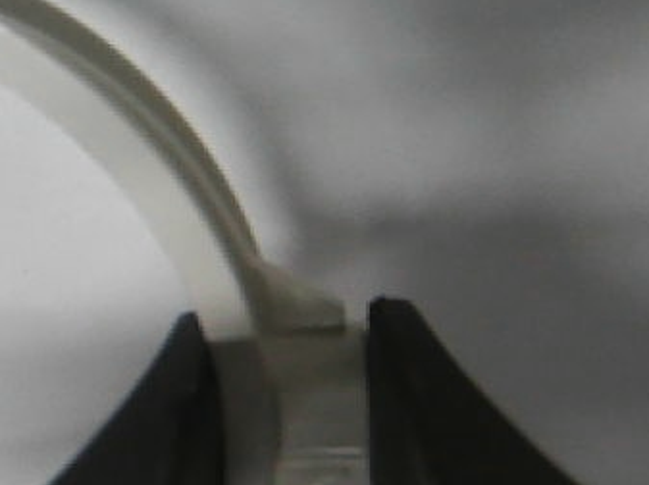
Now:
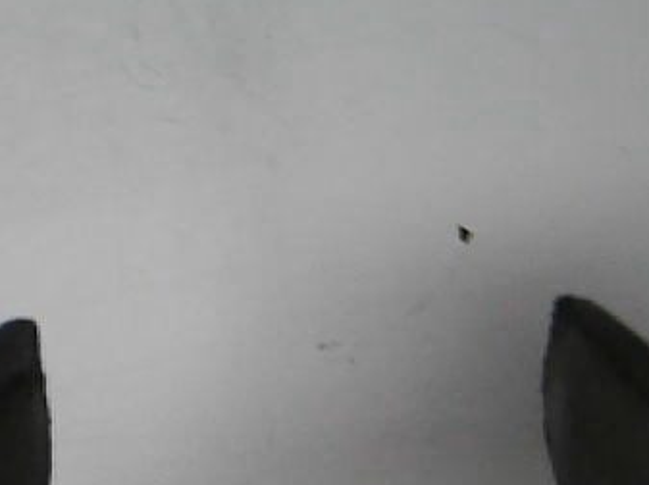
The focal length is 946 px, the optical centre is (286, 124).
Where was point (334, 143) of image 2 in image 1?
out of view
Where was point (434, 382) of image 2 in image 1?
out of view
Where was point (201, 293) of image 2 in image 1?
out of view
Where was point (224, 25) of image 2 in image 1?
out of view
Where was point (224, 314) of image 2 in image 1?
out of view
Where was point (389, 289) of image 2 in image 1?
out of view
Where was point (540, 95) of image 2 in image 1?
out of view
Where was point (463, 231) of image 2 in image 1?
out of view
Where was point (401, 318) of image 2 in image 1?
out of view
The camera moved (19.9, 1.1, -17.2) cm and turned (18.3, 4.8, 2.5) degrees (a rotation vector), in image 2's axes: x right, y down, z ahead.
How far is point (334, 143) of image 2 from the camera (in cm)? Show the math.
In image 1: out of view, so can't triangulate
Estimated depth: about 31.6 cm
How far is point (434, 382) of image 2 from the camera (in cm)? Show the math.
In image 1: out of view, so can't triangulate
Estimated depth: about 30.2 cm
